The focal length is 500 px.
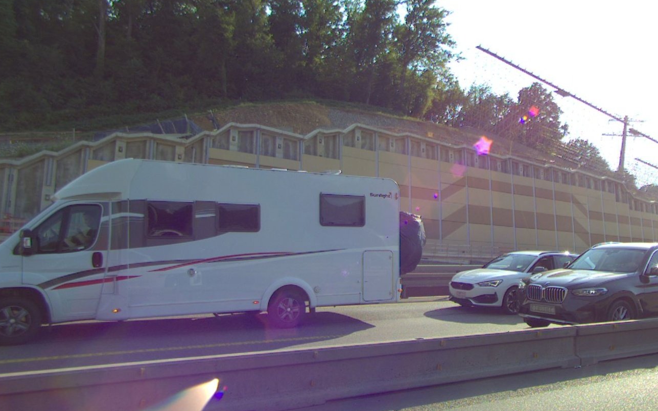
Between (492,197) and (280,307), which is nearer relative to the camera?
(280,307)

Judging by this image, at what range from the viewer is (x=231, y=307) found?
27.8 feet

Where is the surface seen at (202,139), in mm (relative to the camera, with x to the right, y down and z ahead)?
(-11941, -6016, 49882)

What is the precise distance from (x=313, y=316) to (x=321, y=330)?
3.74 feet

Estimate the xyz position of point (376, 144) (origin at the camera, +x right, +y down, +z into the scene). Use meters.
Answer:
(5.92, -7.05, 61.55)

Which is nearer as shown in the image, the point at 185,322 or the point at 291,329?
the point at 291,329

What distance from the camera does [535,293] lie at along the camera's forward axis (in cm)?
879

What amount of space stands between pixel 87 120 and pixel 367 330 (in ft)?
217

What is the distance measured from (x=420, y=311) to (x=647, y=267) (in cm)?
441

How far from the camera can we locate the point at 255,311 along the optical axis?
8598 mm

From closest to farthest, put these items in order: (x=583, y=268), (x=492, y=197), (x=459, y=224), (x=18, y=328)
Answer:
(x=18, y=328) < (x=583, y=268) < (x=459, y=224) < (x=492, y=197)

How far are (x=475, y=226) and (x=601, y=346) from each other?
205 feet

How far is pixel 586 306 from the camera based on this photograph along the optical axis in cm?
789

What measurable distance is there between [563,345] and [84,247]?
22.7ft

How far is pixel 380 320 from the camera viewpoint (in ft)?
30.9

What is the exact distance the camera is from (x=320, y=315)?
9982 millimetres

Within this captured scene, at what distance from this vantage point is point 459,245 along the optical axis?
194 ft

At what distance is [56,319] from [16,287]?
695 millimetres

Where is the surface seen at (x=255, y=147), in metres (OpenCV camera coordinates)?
(-7.28, -5.61, 52.33)

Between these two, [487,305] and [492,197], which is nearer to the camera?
[487,305]

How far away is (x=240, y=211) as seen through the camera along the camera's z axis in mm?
10136

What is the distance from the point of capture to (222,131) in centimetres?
5165

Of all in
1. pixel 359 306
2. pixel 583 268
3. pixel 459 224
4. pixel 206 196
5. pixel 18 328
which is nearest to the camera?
pixel 18 328
